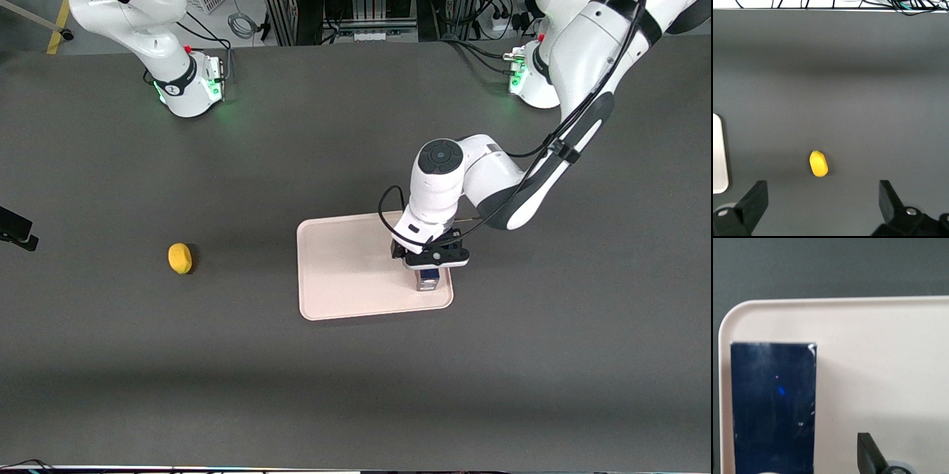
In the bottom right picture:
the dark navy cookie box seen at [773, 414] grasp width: 5.9cm.
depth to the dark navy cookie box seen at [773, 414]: 17.5cm.
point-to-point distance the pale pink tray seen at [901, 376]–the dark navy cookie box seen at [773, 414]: 14.0cm.
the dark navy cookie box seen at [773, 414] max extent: 9.1cm.
